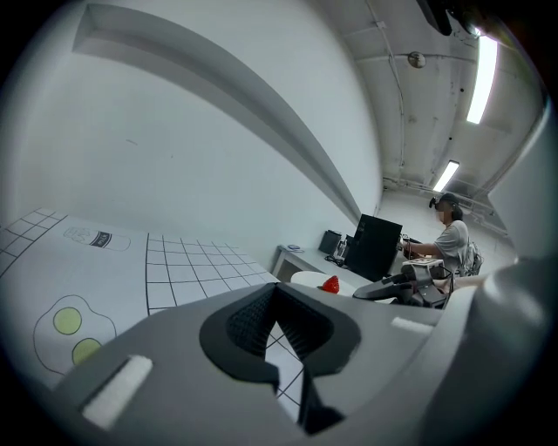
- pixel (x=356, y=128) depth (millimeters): 1049
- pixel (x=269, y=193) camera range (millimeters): 746
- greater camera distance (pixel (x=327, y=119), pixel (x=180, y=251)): pixel (x=327, y=119)
